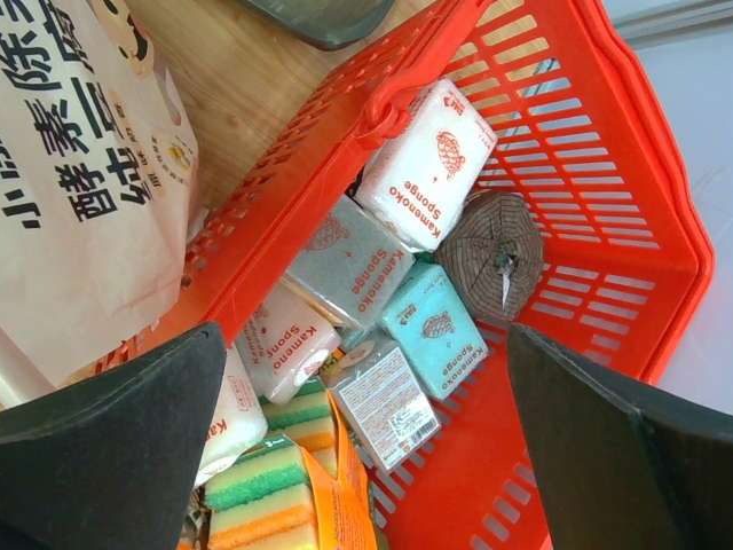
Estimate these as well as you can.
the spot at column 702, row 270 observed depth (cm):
39
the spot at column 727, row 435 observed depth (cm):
6
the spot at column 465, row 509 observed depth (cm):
40
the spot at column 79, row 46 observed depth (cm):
21
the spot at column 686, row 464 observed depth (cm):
6
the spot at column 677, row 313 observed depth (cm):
39
